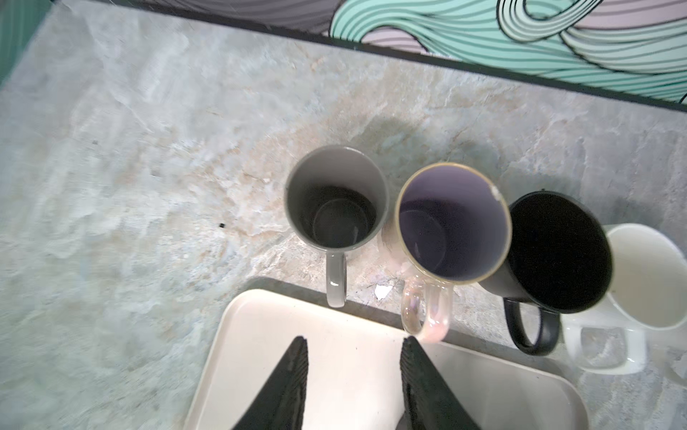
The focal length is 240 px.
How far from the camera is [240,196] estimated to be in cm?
29.0

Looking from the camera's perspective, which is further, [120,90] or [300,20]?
[300,20]

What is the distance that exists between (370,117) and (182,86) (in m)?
0.255

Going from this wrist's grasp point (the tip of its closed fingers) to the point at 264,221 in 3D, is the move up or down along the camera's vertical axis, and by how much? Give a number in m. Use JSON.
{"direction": "up", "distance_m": 0.041}

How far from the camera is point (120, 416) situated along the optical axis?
23.1cm

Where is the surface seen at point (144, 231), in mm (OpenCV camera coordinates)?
(-233, 20, 274)

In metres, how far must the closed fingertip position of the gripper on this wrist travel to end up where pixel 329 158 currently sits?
0.145

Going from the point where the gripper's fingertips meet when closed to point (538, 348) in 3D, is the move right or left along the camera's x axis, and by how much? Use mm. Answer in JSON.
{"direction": "right", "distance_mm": 149}

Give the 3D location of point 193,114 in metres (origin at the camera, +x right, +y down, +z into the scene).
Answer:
(-0.204, -0.119, 0.314)

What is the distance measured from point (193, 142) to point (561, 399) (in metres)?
0.495

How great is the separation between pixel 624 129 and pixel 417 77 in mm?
298

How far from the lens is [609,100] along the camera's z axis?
13.75 inches

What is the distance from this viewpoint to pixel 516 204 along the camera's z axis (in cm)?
19.3

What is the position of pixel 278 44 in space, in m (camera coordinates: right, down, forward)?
(-0.103, -0.225, 0.347)

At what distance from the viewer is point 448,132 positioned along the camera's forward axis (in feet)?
1.067

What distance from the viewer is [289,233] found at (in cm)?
28.2

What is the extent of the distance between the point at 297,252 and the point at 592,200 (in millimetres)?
376

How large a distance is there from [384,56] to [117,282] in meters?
0.424

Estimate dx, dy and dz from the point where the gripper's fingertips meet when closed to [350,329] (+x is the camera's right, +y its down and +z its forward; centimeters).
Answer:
(0.0, 6.5, 16.2)

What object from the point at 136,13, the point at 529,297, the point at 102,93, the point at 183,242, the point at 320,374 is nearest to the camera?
the point at 529,297

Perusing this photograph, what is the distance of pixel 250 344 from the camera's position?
9.81 inches

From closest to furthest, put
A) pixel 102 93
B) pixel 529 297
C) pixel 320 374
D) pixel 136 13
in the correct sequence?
1. pixel 529 297
2. pixel 320 374
3. pixel 102 93
4. pixel 136 13

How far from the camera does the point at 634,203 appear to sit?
1.016 feet

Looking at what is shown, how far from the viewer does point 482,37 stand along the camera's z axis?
350 millimetres

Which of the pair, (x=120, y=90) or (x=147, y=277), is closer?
(x=147, y=277)

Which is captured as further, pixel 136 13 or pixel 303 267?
pixel 136 13

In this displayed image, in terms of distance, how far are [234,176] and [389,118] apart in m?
0.212
